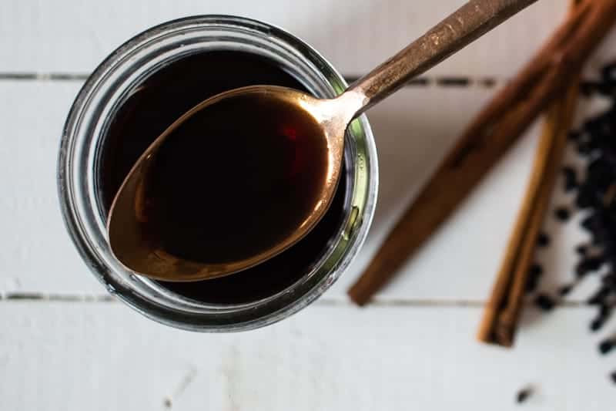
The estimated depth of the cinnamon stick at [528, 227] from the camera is 28.6 centimetres.
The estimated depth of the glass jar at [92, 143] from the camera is 25.7 centimetres.
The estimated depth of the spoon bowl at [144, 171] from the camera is 24.2 centimetres.
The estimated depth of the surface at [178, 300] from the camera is 25.2 centimetres.
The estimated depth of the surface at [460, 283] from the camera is 28.8 centimetres.
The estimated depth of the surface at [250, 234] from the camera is 24.4 centimetres.
